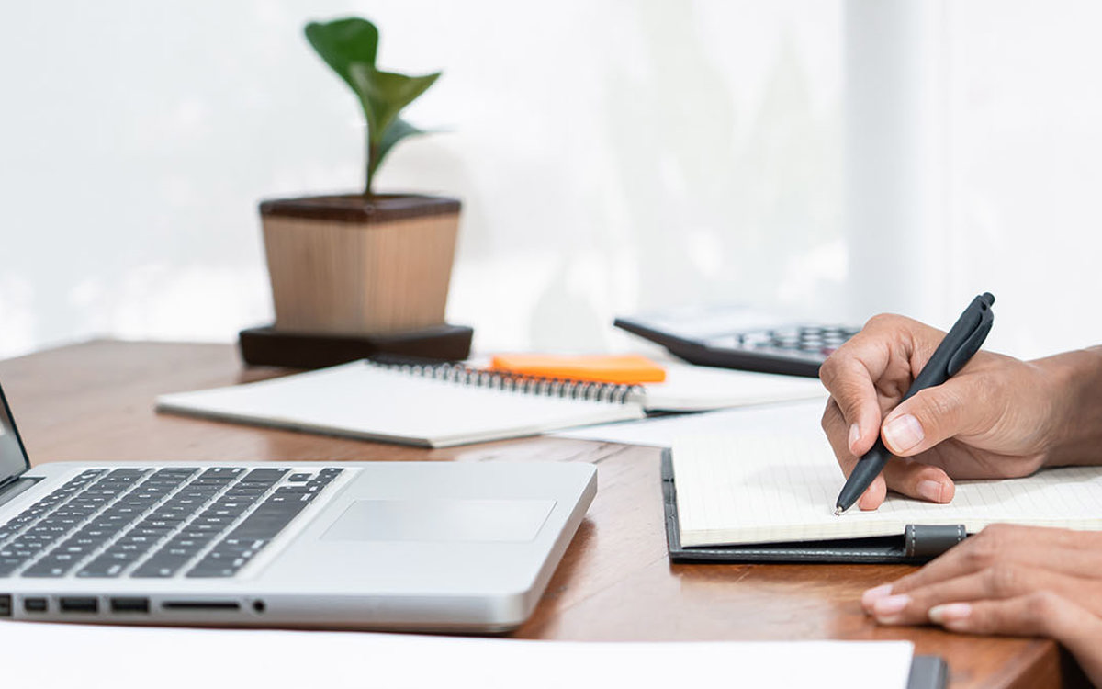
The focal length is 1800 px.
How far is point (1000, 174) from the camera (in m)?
1.297
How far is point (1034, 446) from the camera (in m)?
0.709
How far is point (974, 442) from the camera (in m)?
0.702
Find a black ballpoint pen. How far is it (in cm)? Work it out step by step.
Location: (925, 378)
Endpoints: (834, 513), (993, 297)
Span in pixels = √((993 − 834)² + (513 − 297)²) = 268 px
True span ≈ 10.5 cm
Depth = focal length × true span ÷ span in pixels = 1800 × 10.5 ÷ 268 = 70.5 cm
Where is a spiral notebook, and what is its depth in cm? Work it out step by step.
Location: (411, 403)
Endpoints: (156, 400), (639, 403)
Span in pixels = √((639 − 156)² + (403 − 400)²) = 483 px
True span ≈ 24.8 cm
Depth = focal length × true span ÷ span in pixels = 1800 × 24.8 ÷ 483 = 92.4 cm
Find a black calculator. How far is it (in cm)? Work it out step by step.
Location: (740, 338)
Endpoints: (612, 323), (850, 336)
Span in pixels = √((850 − 612)² + (336 − 323)²) = 238 px
True span ≈ 13.7 cm
Depth = focal length × true span ÷ span in pixels = 1800 × 13.7 ÷ 238 = 103.6 cm
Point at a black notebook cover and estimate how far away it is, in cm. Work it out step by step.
Location: (810, 550)
Endpoints: (667, 530), (962, 539)
Span in pixels = √((962 − 667)² + (539 − 530)²) = 295 px
True span ≈ 10.6 cm
Depth = focal length × true span ÷ span in pixels = 1800 × 10.6 ÷ 295 = 64.7 cm
